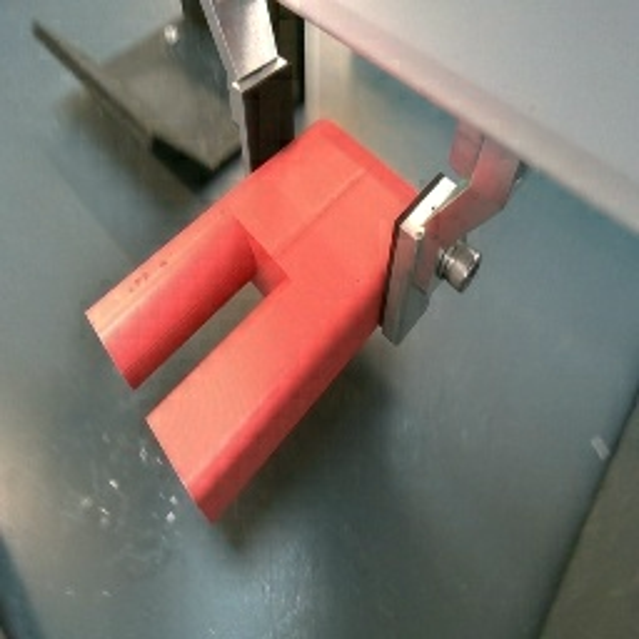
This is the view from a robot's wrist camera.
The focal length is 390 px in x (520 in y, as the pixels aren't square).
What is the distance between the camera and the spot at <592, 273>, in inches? Looks like 7.3 inches.
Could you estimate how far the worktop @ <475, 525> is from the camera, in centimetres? Roughly 13.7 centimetres from the viewpoint.
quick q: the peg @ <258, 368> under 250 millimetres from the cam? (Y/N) Y
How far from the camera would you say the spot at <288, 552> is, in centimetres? The depth is 13.5 centimetres.
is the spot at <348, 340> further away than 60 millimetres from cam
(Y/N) Y
